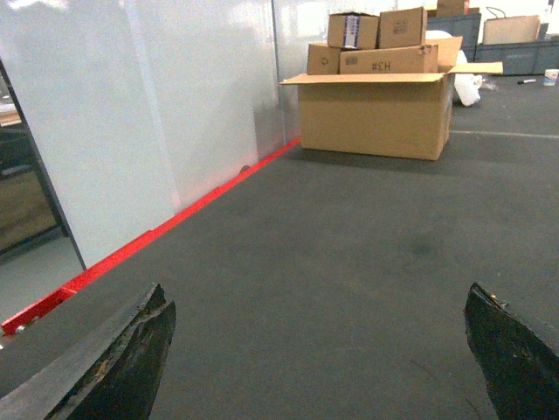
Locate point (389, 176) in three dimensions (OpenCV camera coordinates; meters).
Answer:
(0.291, -0.115, 0.978)

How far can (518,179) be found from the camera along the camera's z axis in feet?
2.940

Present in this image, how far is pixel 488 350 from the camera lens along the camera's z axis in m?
0.090

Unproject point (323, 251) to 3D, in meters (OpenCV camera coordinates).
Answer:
(0.072, 0.064, 0.666)

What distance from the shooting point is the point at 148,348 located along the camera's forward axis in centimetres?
8.4

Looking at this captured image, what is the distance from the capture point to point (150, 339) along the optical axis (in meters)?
0.085

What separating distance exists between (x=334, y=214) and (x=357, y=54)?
0.570 metres

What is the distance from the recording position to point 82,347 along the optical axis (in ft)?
0.240

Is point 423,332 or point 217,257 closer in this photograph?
point 423,332

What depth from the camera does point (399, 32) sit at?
100.9 cm

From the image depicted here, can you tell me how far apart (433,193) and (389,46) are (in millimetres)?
486

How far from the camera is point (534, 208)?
75.2 cm

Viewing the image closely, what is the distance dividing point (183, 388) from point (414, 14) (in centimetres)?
106.6

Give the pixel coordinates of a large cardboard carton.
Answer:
(376, 110)

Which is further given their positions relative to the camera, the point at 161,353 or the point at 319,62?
the point at 319,62

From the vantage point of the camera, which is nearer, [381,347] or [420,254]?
[381,347]

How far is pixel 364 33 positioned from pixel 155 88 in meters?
0.643

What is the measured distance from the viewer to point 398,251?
64.5 centimetres
